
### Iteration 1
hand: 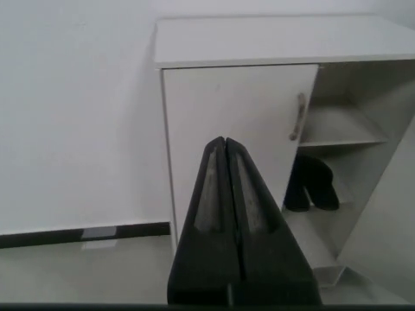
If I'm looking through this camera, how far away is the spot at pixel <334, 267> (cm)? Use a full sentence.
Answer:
The distance from the camera to the spot at pixel <334, 267> comes out to 80.1cm.
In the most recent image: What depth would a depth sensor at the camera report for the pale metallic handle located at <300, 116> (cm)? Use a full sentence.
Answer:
The camera is separated from the pale metallic handle located at <300, 116> by 45.8cm.

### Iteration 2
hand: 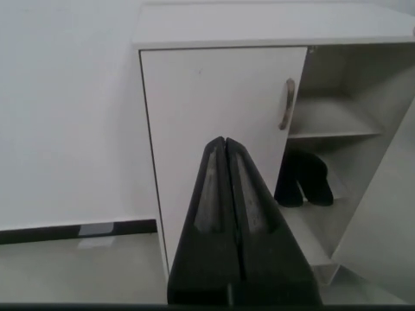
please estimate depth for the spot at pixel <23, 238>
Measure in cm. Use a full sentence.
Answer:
The camera sees the spot at pixel <23, 238> at a depth of 88.4cm.

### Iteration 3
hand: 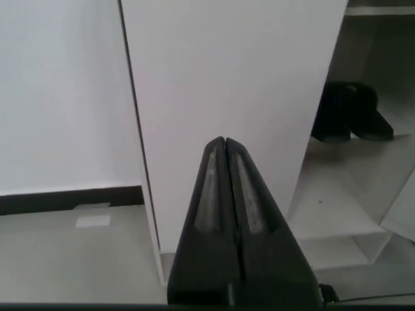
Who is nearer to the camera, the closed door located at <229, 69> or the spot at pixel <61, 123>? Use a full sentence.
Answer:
Depth-wise, of the closed door located at <229, 69> and the spot at pixel <61, 123>, the nearer is the closed door located at <229, 69>.

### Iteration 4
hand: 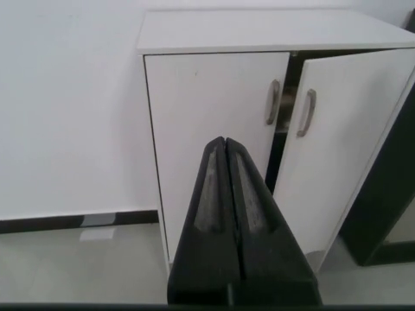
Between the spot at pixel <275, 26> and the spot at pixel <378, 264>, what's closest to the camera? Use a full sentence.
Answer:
Of the spot at pixel <275, 26> and the spot at pixel <378, 264>, the shallower in depth is the spot at pixel <275, 26>.

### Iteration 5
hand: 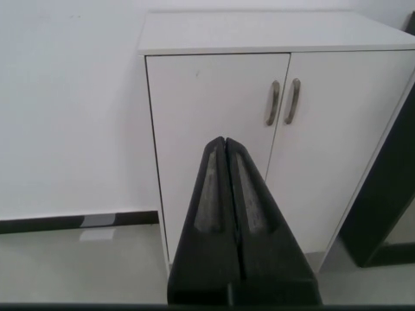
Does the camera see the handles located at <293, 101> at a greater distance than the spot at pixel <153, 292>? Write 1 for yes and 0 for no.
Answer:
0
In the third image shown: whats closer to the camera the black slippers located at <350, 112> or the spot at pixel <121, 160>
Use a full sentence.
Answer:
Of the black slippers located at <350, 112> and the spot at pixel <121, 160>, the camera is closer to the black slippers located at <350, 112>.
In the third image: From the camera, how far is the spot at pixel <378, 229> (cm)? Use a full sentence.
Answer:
The camera is separated from the spot at pixel <378, 229> by 55.8cm.
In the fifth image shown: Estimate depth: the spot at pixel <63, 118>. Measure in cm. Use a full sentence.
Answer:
The distance between the lens and the spot at pixel <63, 118> is 71.9cm.
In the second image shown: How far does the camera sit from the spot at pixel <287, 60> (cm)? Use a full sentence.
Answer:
The distance between the lens and the spot at pixel <287, 60> is 39.9cm.
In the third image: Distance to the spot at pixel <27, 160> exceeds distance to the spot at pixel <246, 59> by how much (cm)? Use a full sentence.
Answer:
The spot at pixel <27, 160> is farther from the camera than the spot at pixel <246, 59> by 31.7cm.
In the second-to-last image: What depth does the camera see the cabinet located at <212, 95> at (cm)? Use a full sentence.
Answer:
Along the camera's viewing axis, the cabinet located at <212, 95> is 47.6cm out.
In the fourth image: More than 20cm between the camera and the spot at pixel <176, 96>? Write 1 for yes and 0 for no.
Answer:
1
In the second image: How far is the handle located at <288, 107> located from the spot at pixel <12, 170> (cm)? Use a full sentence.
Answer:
The segment joining the handle located at <288, 107> and the spot at pixel <12, 170> has a length of 71.1cm.
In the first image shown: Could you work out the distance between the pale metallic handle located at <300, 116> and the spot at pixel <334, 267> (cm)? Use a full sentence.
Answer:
The real-world distance between the pale metallic handle located at <300, 116> and the spot at pixel <334, 267> is approximately 55.5cm.
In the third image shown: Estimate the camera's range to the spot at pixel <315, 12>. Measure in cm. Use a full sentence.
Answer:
The spot at pixel <315, 12> is at a depth of 30.5cm.
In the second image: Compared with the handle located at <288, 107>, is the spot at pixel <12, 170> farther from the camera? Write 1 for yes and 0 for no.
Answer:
1
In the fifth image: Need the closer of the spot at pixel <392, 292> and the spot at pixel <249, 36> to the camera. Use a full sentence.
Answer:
In the comparison between the spot at pixel <392, 292> and the spot at pixel <249, 36>, the closer to the camera is the spot at pixel <249, 36>.
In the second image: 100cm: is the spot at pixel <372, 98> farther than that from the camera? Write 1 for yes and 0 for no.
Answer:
0
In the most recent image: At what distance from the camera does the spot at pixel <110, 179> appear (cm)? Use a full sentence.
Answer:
The spot at pixel <110, 179> lies at roughly 86.8cm from the camera.
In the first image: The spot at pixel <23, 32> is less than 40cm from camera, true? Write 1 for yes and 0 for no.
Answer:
0
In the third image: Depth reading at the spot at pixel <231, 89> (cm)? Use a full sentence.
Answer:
The depth of the spot at pixel <231, 89> is 34.5cm.
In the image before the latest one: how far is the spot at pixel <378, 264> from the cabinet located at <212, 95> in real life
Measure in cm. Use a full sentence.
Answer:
The cabinet located at <212, 95> and the spot at pixel <378, 264> sit about 83.6cm from each other.
